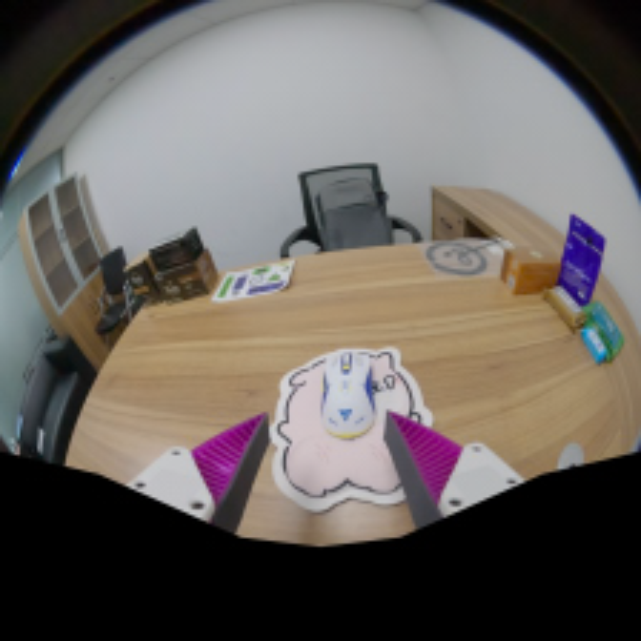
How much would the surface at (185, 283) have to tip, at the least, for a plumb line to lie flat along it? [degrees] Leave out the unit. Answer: 2
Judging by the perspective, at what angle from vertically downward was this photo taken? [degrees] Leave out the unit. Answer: 50
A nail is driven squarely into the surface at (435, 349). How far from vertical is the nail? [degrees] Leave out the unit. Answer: 0
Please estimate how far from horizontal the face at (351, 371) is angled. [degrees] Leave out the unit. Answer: 10
